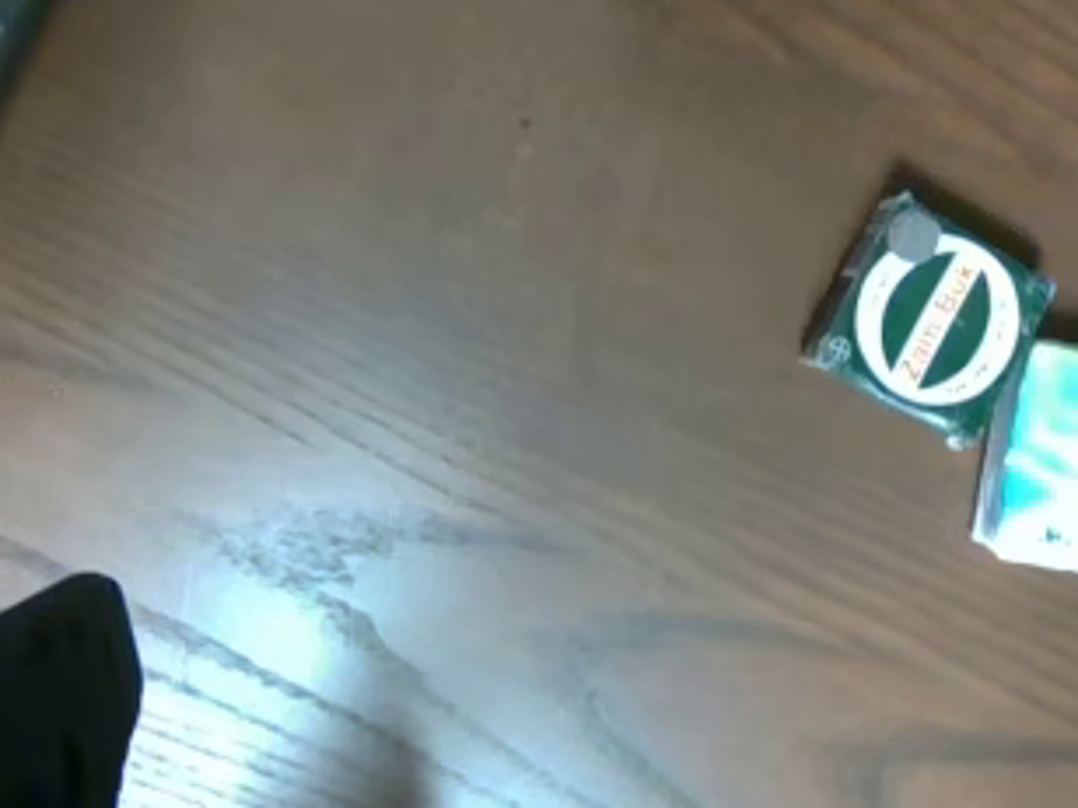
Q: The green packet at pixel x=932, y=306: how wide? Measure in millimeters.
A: roughly 66 mm
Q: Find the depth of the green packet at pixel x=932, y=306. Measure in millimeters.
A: roughly 377 mm
